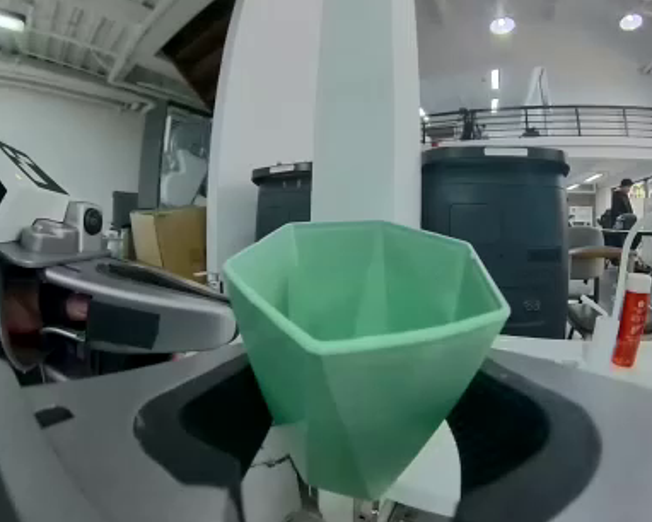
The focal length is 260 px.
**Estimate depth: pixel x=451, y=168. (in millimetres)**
663 millimetres

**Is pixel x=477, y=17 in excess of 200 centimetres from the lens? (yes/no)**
yes

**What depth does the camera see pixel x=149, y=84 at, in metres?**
2.207 metres

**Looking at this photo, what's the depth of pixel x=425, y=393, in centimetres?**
6.8 centimetres

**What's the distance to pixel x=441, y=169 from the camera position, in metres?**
0.678 metres

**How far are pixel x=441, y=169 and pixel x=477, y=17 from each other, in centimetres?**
538.1 centimetres

